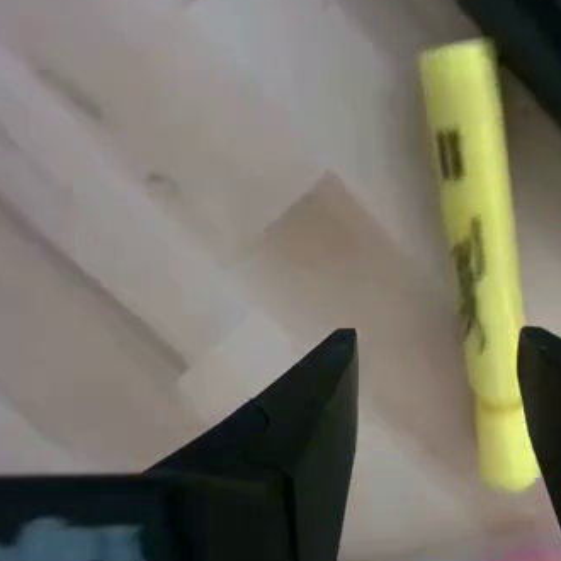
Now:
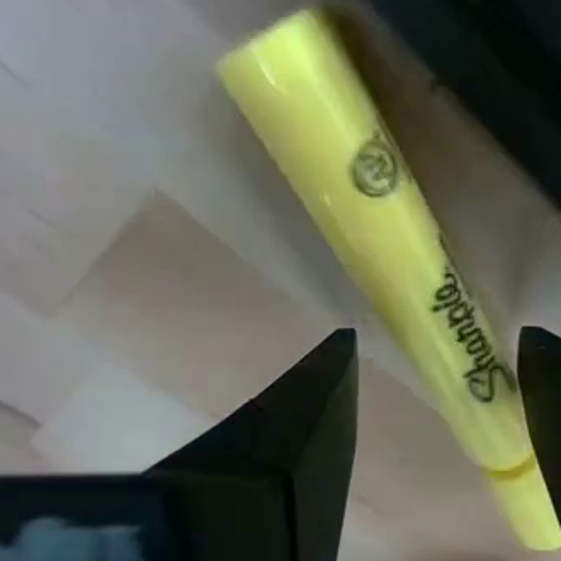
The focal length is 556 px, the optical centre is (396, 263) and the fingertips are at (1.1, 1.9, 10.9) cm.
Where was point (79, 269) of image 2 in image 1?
[256, 230]
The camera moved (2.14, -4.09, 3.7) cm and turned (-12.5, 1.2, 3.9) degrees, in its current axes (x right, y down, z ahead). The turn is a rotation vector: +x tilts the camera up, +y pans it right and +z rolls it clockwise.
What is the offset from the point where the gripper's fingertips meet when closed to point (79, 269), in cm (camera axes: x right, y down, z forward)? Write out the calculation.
Same point in image 1: (256, 230)
Lens distortion: small
Without the rotation = (256, 230) rotated by (12.5, -1.2, -3.9) degrees = (232, 115)
Shift in y = 115 - 269 = -154 px
Pixels from centre = 115 - 263 = -148 px
Depth = (focal length * move down - pixels from centre * move ahead) / shift = (556 * (-4.09) - (-148) * 3.7) / (-154) = (-2274.04 - (-547.6)) / (-154) = -1726.44 / (-154) = 11.2 cm
Right of the camera = (x - centre x) * depth / focal length = (79 - 396) * 11.2 / 556 = -6.4 cm
Down from the camera = (y - centre y) * depth / focal length = (269 - 263) * 11.2 / 556 = 0.1 cm
Offset = (right, down, depth) - fingertips = (-6.4, 0.1, 11.2) - (1.1, 1.9, 10.9) = (-7.5, -1.8, 0.3) cm
If I closed now, would that point be between the fingertips? no
